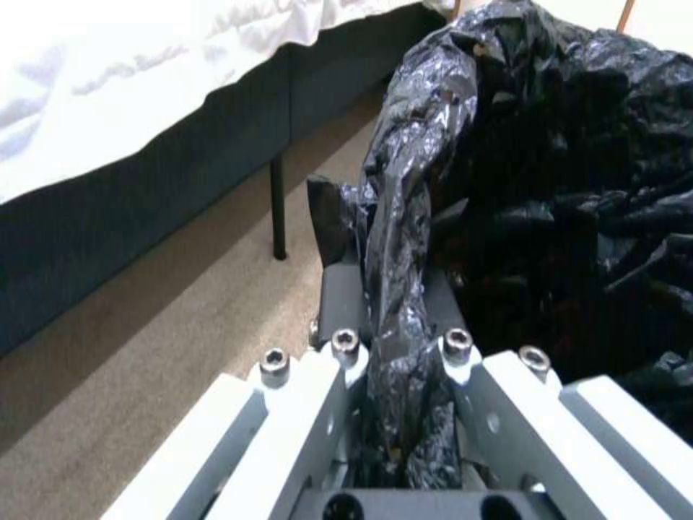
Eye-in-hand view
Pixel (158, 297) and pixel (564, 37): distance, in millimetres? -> Somewhere around 616 millimeters.
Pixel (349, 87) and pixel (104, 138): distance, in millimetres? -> Somewhere around 543 millimeters.
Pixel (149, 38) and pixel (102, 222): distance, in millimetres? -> Somewhere around 144 millimeters.
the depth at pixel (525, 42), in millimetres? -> I'd say 144 millimeters.
